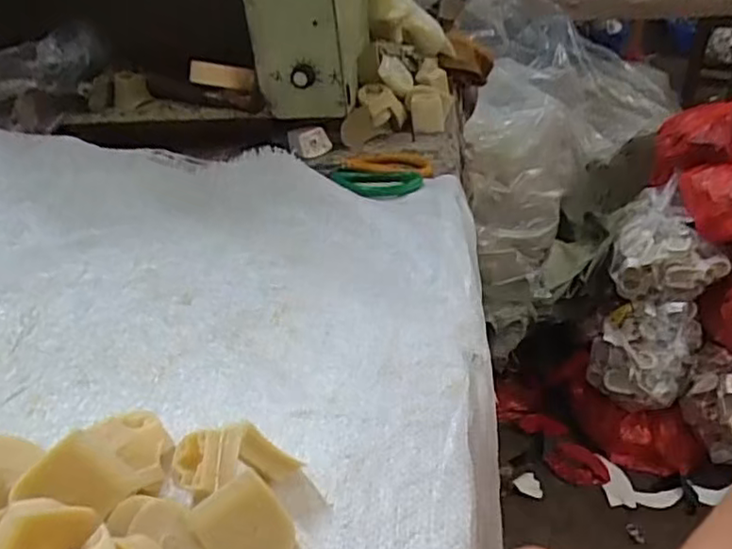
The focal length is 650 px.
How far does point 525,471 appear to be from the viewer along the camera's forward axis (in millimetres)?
1230

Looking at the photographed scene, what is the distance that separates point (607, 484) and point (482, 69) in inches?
30.81

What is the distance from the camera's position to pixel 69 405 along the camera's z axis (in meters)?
0.429

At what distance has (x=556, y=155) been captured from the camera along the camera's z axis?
1292 mm

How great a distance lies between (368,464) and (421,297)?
162 millimetres

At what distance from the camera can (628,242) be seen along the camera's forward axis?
4.067 ft

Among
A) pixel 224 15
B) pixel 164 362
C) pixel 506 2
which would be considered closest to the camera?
pixel 164 362

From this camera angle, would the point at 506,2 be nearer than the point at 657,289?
No

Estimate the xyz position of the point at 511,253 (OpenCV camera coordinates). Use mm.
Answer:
(274, -40, 1202)

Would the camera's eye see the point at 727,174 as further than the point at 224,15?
Yes

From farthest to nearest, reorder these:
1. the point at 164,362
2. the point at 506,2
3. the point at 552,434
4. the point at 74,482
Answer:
1. the point at 506,2
2. the point at 552,434
3. the point at 164,362
4. the point at 74,482

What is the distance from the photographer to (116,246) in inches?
23.83

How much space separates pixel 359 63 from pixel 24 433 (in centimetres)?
53.3

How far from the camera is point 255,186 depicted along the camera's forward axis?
26.09 inches

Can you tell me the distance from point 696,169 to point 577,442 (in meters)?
0.573

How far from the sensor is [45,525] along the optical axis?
10.38 inches

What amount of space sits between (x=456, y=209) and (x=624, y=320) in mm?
741

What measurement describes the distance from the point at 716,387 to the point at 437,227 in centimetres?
83.3

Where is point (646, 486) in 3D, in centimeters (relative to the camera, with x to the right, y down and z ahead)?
(52.2, 39.4, 118.2)

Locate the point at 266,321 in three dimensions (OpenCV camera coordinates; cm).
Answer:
(-7.5, 3.5, 48.9)

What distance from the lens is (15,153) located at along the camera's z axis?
2.325 ft

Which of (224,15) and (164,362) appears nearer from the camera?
(164,362)

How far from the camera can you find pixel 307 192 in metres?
0.638
